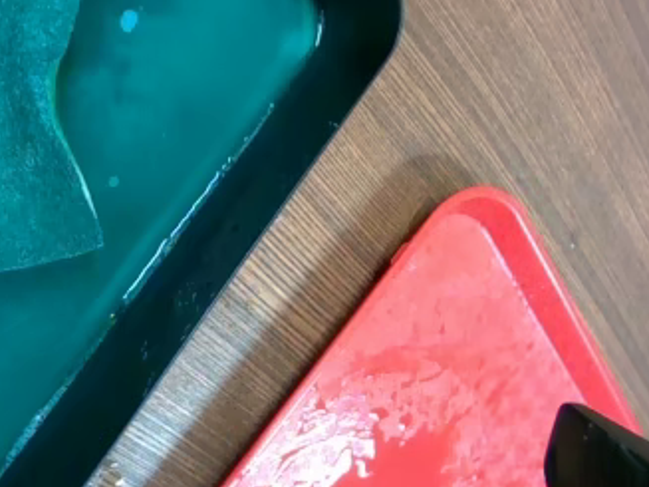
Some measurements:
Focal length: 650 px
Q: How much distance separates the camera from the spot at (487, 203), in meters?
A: 0.325 meters.
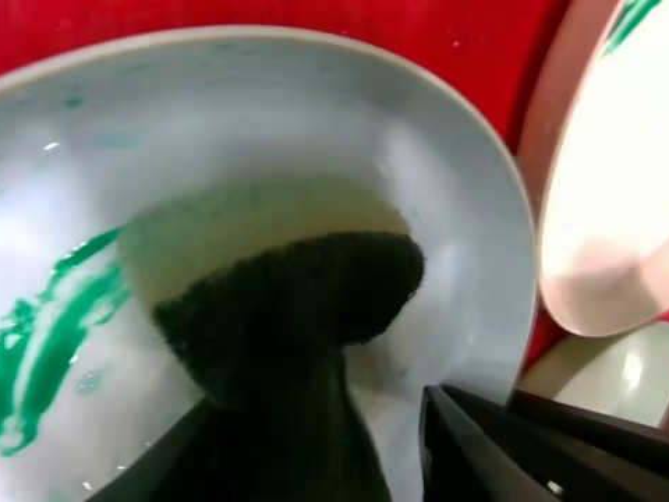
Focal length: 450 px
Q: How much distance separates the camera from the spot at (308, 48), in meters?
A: 0.082 meters.
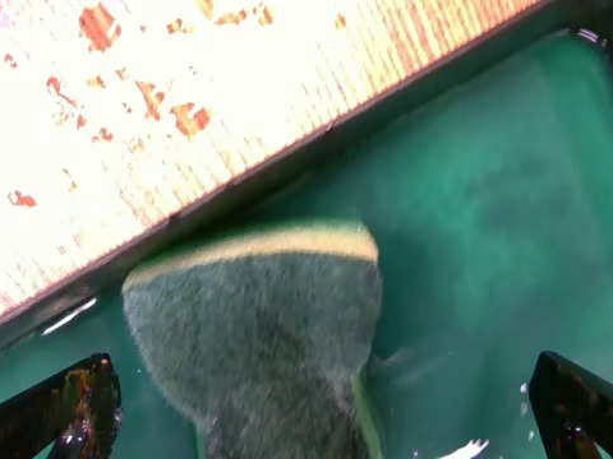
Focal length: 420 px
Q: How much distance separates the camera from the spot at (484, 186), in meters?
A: 0.115 meters.
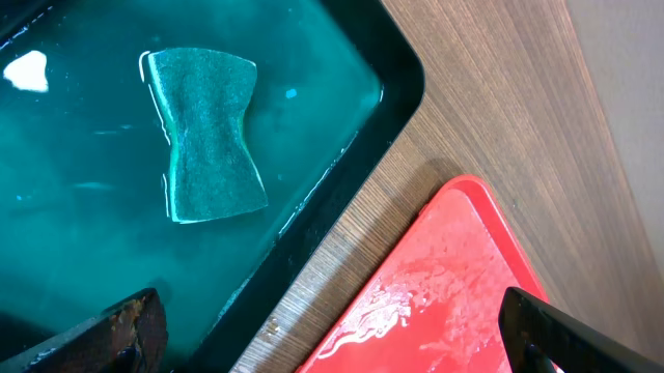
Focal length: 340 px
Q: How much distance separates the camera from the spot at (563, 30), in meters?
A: 0.387 meters.
